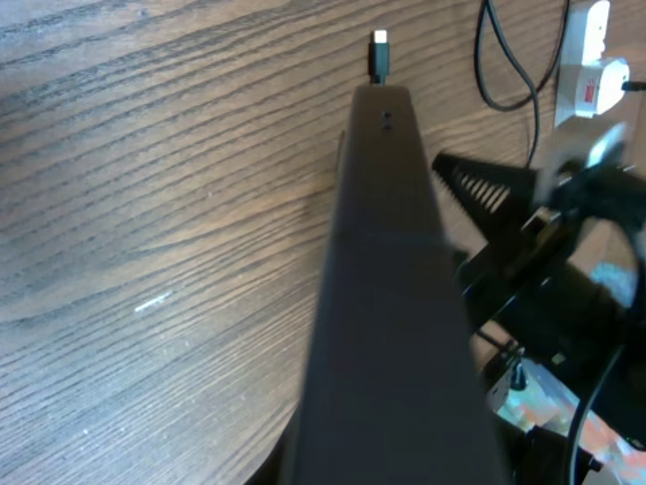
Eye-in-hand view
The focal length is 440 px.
distance camera to point (144,328) (cm)	23.7
viewer distance to point (261,381) (cm)	30.9
larger camera distance point (67,213) or point (509,77)	point (509,77)
point (65,104)-to-point (183,252) depth gap (cm)	5.6
straight-line distance point (261,381) to point (144,328) (cm)	10.3
real distance point (183,252) to point (65,104) (cm)	8.9
depth reading for point (209,27) (cm)	20.9
point (67,213) distance from point (209,27) (cm)	10.7
